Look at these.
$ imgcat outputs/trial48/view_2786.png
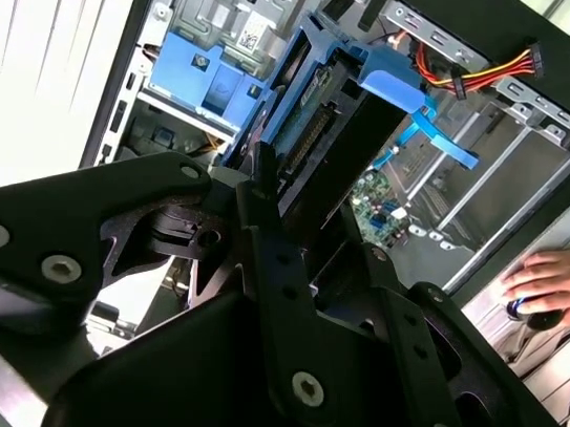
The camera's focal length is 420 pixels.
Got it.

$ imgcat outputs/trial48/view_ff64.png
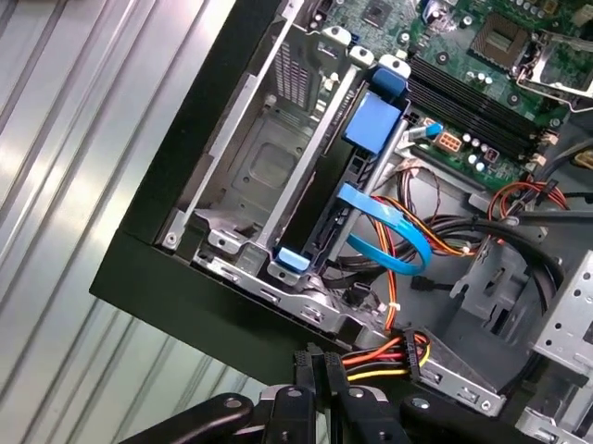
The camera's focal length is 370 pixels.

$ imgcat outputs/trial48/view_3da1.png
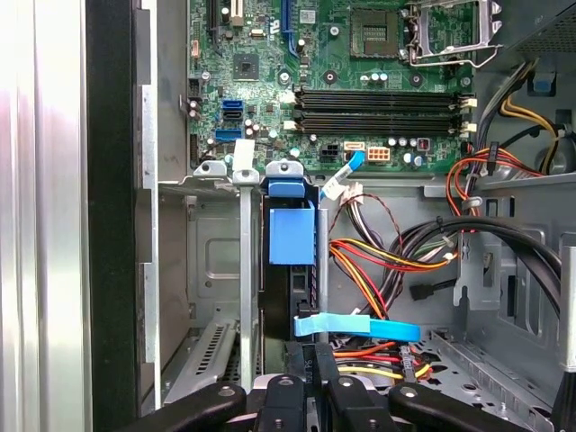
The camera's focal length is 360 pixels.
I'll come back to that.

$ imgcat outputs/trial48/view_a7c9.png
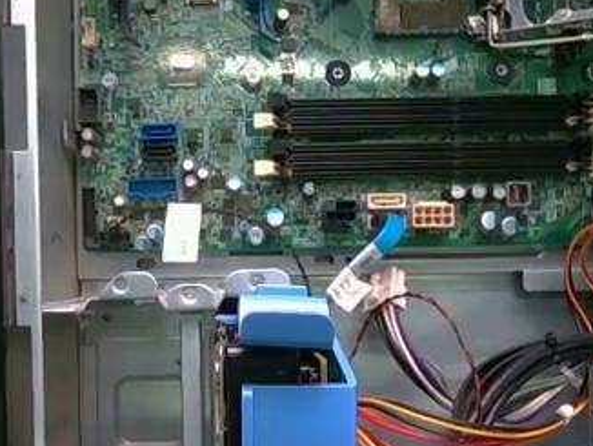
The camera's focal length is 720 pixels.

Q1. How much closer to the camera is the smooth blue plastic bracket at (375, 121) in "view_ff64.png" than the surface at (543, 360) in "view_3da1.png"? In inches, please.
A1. 1.5 inches

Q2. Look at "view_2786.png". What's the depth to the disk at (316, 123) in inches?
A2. 5.2 inches

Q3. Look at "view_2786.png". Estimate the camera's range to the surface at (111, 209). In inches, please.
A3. 3.3 inches

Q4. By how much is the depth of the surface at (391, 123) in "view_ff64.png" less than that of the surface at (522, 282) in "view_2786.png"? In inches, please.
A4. 15.2 inches

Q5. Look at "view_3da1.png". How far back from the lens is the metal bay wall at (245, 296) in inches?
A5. 6.7 inches

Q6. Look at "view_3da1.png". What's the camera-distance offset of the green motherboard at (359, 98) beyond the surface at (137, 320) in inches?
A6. 5.9 inches

